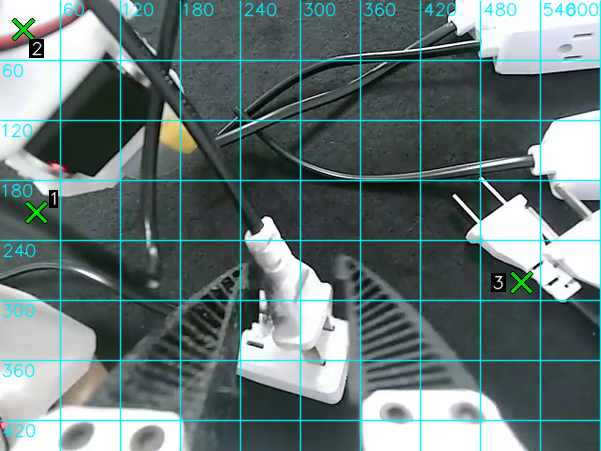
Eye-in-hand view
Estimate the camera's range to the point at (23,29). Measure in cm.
9.4 centimeters
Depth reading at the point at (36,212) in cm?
22.4 centimeters
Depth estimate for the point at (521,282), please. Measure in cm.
15.8 centimeters
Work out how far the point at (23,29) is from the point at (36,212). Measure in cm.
15.5 centimeters
